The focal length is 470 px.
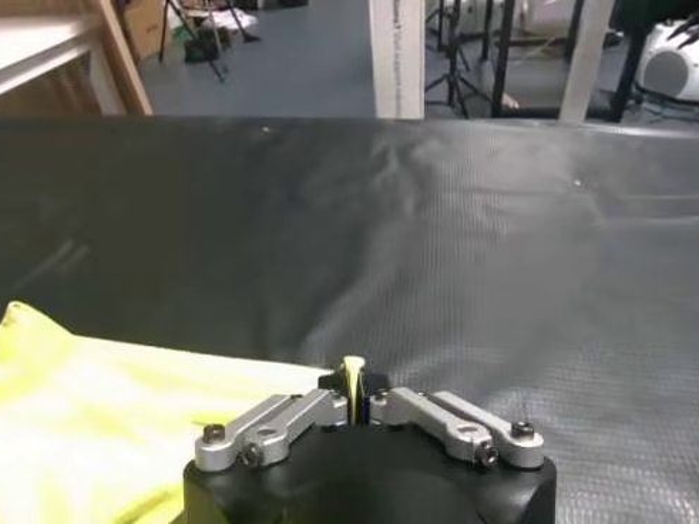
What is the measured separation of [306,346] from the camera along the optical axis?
0.836 feet

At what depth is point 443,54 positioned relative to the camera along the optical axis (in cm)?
314.3

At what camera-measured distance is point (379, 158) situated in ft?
1.339

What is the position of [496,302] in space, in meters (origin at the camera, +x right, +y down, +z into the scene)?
(0.083, 0.023, 0.271)

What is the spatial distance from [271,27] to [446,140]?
4198mm

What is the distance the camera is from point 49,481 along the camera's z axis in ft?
0.637

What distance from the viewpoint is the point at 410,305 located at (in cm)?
27.3

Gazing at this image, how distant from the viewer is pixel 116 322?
0.279 m

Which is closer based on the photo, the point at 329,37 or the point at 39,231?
the point at 39,231

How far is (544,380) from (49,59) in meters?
1.144

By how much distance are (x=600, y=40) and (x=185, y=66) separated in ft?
10.134

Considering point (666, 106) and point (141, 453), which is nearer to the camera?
point (141, 453)

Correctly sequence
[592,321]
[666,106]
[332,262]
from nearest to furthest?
[592,321] < [332,262] < [666,106]

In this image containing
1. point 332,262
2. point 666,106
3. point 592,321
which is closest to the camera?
point 592,321

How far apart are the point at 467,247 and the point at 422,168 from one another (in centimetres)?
10.6

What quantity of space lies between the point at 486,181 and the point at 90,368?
298 mm

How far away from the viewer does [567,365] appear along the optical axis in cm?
23.5

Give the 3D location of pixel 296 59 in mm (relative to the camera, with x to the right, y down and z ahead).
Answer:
(-382, -1460, 3380)

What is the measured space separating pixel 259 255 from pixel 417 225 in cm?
11.2

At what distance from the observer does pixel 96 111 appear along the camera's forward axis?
1189mm

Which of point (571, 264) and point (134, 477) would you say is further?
point (571, 264)

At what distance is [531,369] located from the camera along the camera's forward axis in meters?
0.234

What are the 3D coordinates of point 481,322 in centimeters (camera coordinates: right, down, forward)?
(7.3, 3.3, 26.0)
